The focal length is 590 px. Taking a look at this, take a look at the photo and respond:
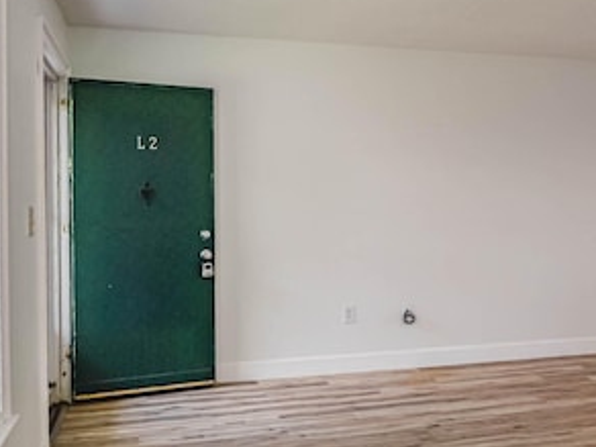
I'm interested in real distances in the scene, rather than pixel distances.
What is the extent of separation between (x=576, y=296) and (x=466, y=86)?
1999 mm

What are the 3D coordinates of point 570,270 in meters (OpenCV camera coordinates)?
(2.31, 0.39, 4.84)

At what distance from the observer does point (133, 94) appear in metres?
4.05

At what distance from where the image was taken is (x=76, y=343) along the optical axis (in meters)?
3.97

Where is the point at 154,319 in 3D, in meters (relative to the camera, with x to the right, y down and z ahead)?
(-0.97, 0.65, 4.09)

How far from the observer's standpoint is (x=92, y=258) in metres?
3.99

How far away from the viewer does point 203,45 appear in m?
4.26

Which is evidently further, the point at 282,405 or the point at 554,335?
the point at 554,335

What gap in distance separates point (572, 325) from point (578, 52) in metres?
2.24

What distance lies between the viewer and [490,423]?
3.33 m

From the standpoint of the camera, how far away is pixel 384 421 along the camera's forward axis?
11.2 ft

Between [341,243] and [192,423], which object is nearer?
[192,423]

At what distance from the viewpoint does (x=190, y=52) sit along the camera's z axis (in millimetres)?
4244

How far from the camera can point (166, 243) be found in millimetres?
4116

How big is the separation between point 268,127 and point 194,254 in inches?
41.4

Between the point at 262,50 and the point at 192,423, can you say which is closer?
the point at 192,423

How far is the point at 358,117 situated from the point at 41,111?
2.29 m

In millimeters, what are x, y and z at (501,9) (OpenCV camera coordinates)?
(1258, -1319, 3581)

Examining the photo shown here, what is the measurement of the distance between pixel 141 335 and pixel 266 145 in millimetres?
1584

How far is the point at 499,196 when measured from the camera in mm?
4703

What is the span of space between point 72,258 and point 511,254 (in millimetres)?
3300
